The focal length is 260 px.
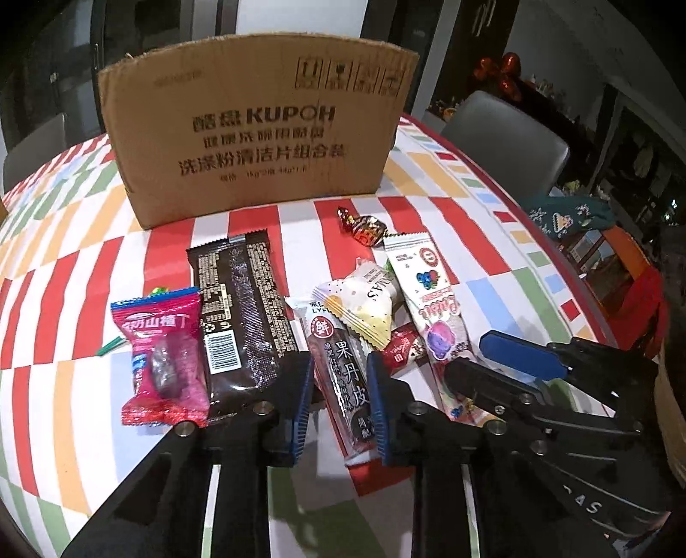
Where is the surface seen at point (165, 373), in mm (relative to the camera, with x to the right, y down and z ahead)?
(-89, 41, 109)

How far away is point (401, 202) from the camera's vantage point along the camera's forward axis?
0.259m

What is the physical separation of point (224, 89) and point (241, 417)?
0.603 feet

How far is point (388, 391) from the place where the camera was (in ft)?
0.302

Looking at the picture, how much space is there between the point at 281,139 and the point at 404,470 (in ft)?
0.770

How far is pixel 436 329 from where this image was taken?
13.9 centimetres

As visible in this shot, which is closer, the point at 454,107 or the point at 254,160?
the point at 254,160

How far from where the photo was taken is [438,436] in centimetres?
6.5

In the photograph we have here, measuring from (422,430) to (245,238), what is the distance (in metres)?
0.164

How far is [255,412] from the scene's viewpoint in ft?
0.250

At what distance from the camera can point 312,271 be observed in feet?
0.618

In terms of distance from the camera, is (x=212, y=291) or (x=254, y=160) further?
(x=254, y=160)

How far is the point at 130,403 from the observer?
97mm

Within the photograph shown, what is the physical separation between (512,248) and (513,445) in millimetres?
265

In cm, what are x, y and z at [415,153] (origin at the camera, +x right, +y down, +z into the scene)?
(11.4, -20.8, 34.7)

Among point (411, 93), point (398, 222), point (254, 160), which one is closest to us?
point (254, 160)

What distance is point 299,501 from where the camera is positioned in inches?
4.04
